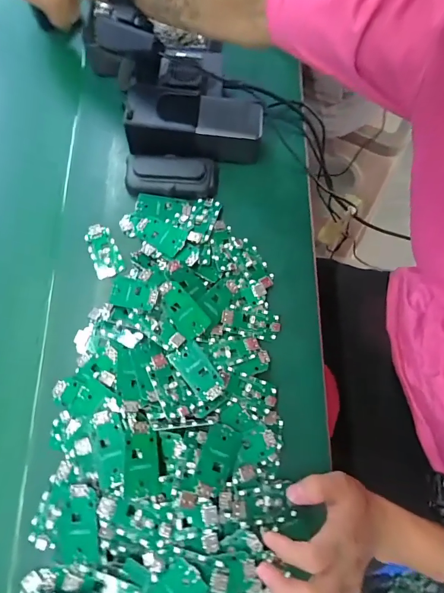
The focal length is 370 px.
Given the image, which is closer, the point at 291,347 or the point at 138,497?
the point at 138,497

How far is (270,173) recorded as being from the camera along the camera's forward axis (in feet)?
1.523

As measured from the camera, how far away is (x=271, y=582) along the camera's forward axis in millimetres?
286

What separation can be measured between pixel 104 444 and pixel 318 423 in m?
0.215

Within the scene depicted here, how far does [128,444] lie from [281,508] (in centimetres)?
15.3

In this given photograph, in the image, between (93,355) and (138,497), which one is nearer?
(138,497)

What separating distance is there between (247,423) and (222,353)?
7.3 cm

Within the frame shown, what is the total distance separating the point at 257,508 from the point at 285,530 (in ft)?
0.104

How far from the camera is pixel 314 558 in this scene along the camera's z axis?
0.284 meters

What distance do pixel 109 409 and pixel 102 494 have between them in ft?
0.234

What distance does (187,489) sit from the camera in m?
0.326

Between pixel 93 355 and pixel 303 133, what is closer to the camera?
pixel 93 355

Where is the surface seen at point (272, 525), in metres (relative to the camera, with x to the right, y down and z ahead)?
(0.046, 0.207, 0.333)

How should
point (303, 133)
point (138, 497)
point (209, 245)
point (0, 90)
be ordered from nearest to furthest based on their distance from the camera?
point (138, 497), point (209, 245), point (303, 133), point (0, 90)

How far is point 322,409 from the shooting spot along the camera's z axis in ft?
1.287

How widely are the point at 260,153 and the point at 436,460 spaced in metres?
0.438

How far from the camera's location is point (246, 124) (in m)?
0.428

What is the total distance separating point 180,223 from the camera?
1.387 feet

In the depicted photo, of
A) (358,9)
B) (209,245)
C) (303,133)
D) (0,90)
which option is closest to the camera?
(358,9)

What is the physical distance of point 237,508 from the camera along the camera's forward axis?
328 mm

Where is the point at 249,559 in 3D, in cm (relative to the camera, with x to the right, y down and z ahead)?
(2.4, 22.5, 31.6)

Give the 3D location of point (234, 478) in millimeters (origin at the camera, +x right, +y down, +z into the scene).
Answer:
(12, 168, 340)

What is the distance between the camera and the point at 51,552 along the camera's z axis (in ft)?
1.096
